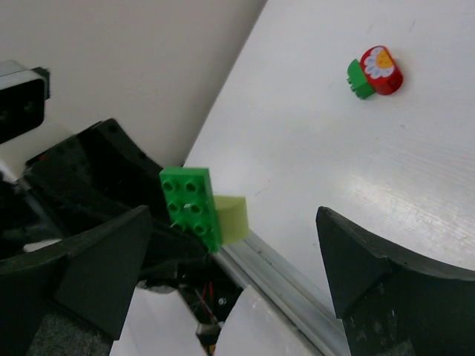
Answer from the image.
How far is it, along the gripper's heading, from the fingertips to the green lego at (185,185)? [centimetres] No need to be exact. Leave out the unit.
3

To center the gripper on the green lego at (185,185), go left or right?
left

